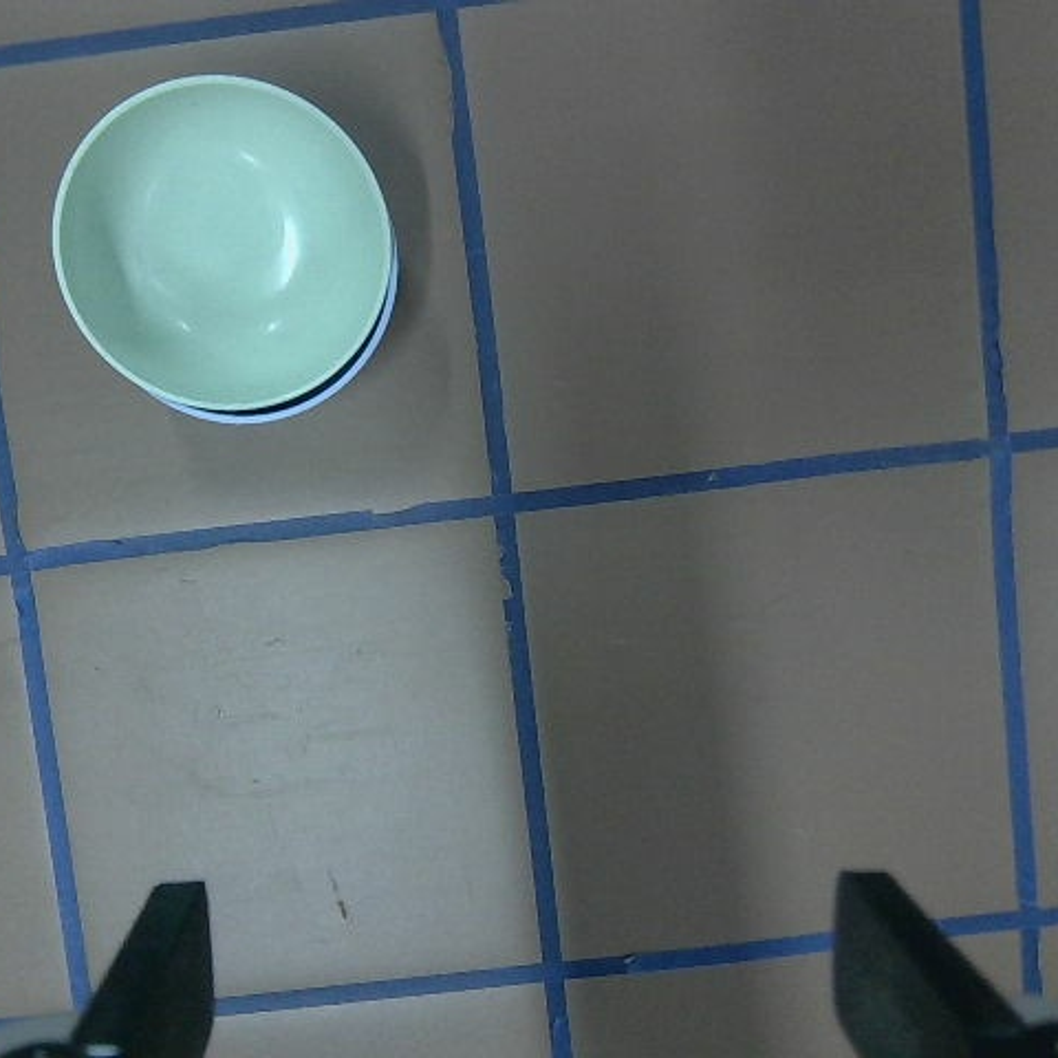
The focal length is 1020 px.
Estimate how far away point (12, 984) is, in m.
0.526
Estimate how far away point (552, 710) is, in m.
0.510
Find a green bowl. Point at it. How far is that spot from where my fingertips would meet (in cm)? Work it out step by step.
Where the fingertips would meet: pixel (515, 899), depth: about 16.0 cm
Green bowl: pixel (221, 232), depth: about 47.6 cm
Ahead = object depth - fingertip depth = 47.6 - 16.0 = 31.6 cm
Right of the fingertips: about -11.2 cm
Down from the fingertips: about -19.8 cm
Straight-line distance = sqrt(ahead^2 + right^2 + down^2) = sqrt(31.6^2 + (-11.2)^2 + (-19.8)^2) = 38.9 cm
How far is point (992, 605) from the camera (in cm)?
50.2
